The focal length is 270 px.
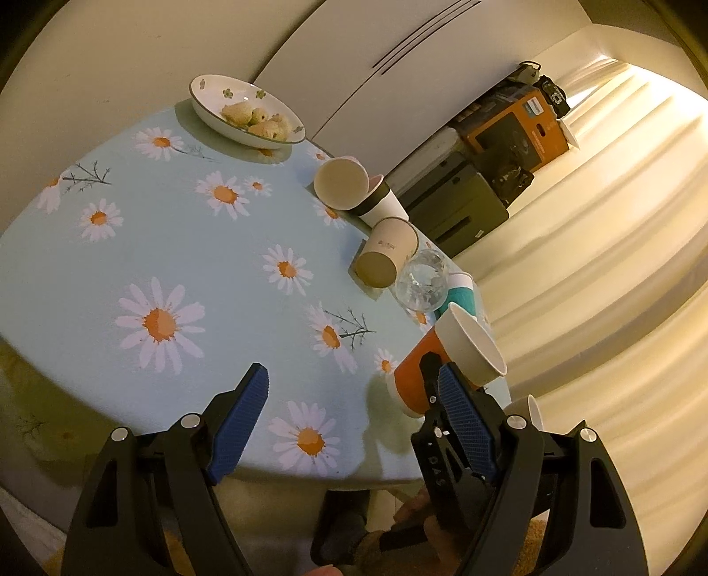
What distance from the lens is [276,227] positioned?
27.5 centimetres

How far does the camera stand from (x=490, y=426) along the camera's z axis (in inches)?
2.75

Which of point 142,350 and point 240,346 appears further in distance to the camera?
point 240,346

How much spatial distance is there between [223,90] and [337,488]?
1.798 ft

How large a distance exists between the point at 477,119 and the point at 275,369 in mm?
1563

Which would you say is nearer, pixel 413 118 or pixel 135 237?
pixel 135 237

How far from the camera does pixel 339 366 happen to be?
241 millimetres

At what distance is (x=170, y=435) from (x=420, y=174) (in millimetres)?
1586

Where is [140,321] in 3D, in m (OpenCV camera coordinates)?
(-0.138, 0.016, 0.135)

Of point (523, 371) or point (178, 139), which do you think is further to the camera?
point (523, 371)

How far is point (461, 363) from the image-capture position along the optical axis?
0.629 ft

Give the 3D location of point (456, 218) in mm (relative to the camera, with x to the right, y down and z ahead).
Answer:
(506, -388, 1256)

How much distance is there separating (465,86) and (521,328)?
1.339 meters

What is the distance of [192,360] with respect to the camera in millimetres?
152

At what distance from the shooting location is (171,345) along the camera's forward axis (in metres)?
0.146

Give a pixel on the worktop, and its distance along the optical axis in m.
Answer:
(132, 248), 0.150 m

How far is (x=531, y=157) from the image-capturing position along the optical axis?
114.5cm

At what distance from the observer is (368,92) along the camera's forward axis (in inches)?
47.31
